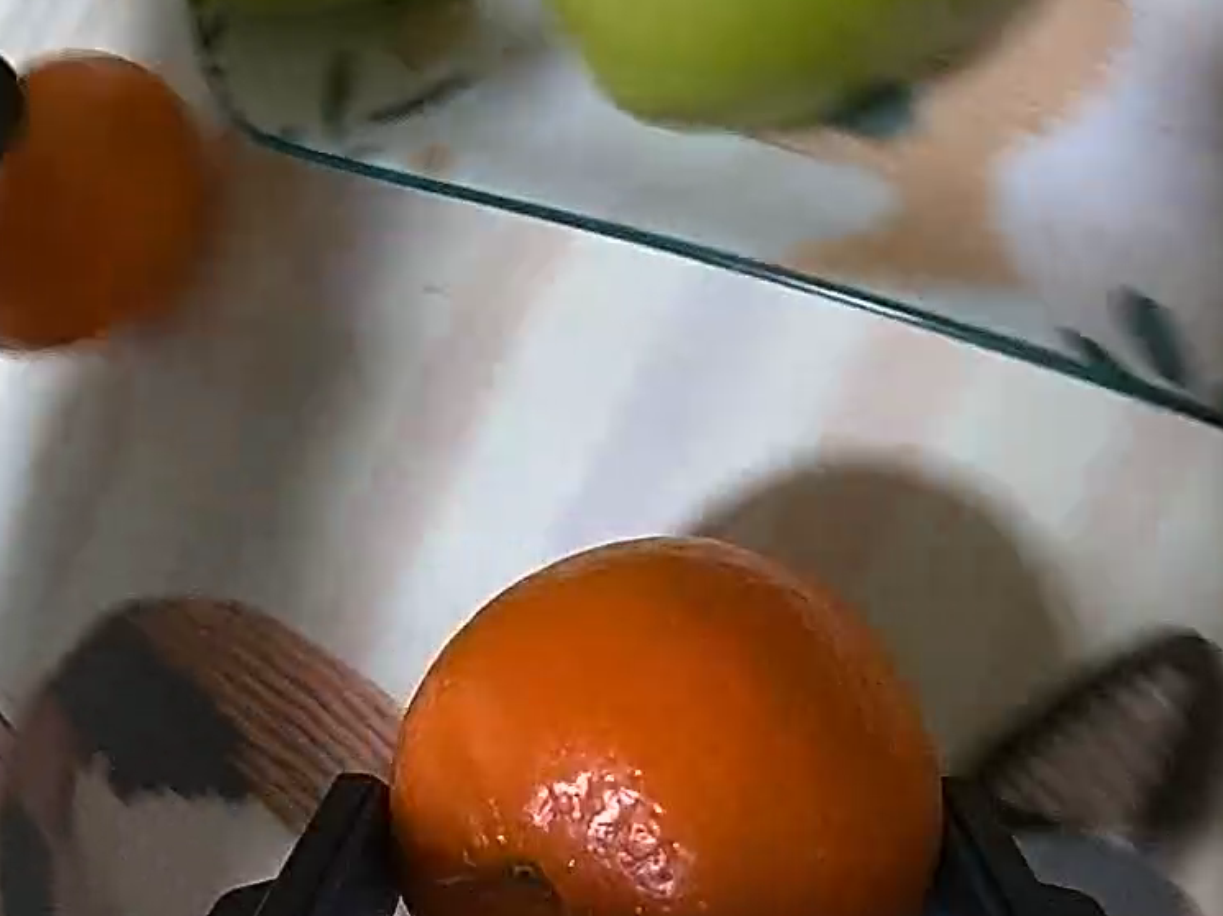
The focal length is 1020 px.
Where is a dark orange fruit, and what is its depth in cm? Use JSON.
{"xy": [664, 769], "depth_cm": 8.7}
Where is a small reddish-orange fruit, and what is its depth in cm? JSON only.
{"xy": [81, 235], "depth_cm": 15.0}
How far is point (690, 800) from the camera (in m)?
0.09
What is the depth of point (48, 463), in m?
0.20
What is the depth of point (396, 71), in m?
0.15
